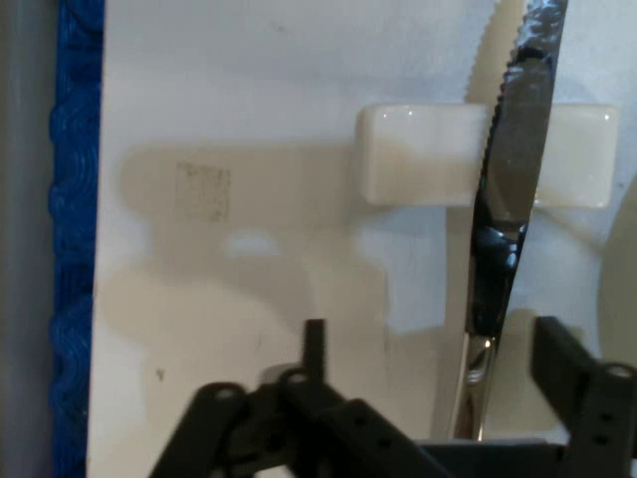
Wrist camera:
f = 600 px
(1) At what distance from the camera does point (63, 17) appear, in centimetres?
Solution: It's about 38.8 centimetres away.
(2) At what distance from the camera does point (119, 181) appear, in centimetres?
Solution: It's about 20.8 centimetres away.
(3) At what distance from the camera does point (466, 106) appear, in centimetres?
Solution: It's about 18.2 centimetres away.
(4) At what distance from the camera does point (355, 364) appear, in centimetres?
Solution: It's about 21.5 centimetres away.
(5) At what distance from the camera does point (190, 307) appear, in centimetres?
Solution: It's about 21.5 centimetres away.
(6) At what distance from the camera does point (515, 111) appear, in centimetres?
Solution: It's about 17.5 centimetres away.
